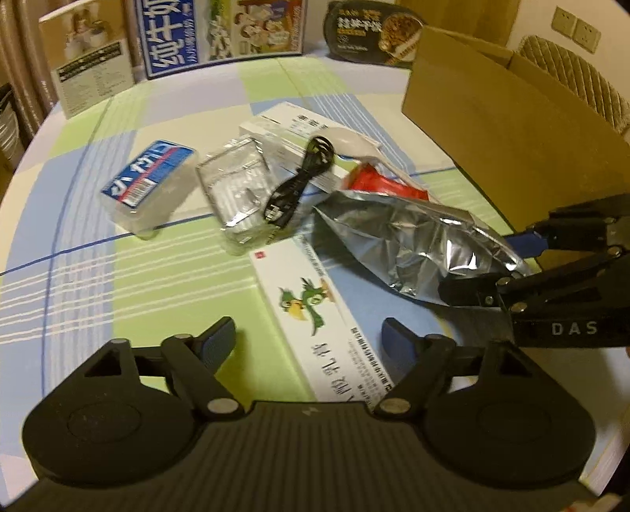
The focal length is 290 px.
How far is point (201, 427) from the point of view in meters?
0.053

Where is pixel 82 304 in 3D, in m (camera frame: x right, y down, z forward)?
(-0.168, 0.040, 0.168)

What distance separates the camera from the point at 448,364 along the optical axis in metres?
0.075

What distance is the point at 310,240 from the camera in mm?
219

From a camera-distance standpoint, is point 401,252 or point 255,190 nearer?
point 401,252

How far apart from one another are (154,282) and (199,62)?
1.303ft

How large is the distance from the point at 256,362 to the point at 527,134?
27.8 cm

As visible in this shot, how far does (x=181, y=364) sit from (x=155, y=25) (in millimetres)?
479

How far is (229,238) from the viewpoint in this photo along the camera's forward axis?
19.9cm

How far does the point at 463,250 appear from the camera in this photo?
5.53 inches

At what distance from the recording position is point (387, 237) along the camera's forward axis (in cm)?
15.4

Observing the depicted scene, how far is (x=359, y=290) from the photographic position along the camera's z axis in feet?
0.647

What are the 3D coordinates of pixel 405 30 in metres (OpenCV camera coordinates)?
(0.176, -0.405, 0.405)

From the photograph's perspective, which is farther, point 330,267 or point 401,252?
point 330,267

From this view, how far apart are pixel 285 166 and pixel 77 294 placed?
209 millimetres

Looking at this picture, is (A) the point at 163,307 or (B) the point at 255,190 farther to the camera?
(B) the point at 255,190

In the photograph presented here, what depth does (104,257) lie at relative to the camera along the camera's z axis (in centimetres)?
19.2

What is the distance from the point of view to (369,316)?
0.610 feet

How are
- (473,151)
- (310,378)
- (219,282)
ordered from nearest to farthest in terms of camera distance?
(310,378), (219,282), (473,151)

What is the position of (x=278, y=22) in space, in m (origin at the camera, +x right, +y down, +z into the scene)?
(-0.052, -0.378, 0.377)

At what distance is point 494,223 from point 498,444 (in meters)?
0.260

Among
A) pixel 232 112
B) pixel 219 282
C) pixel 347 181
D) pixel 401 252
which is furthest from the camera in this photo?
pixel 232 112

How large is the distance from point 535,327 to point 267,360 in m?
0.142
